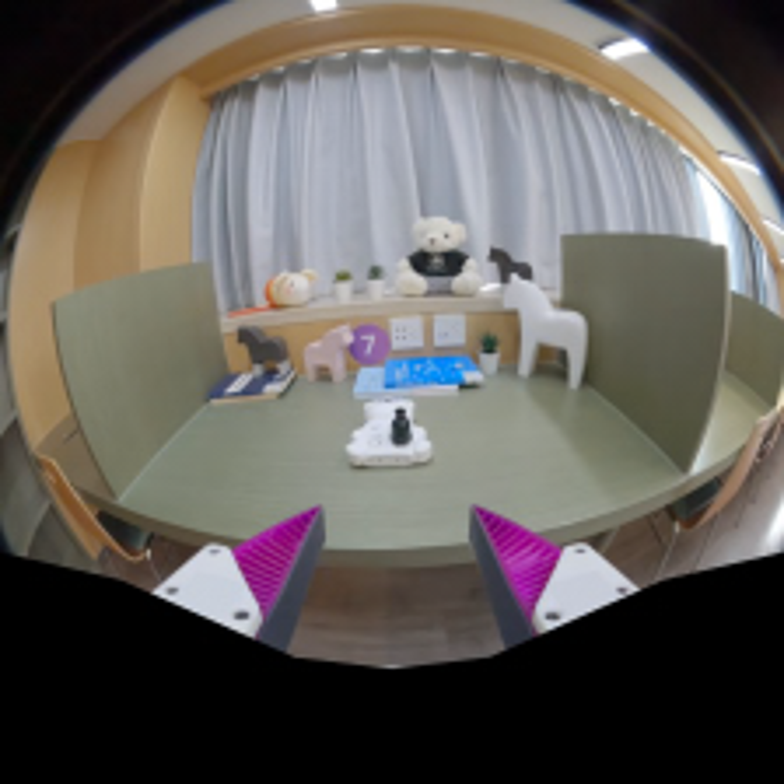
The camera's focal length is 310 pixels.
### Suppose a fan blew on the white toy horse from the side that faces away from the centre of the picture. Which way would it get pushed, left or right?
left

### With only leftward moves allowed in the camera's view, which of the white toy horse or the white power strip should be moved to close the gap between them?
the white toy horse

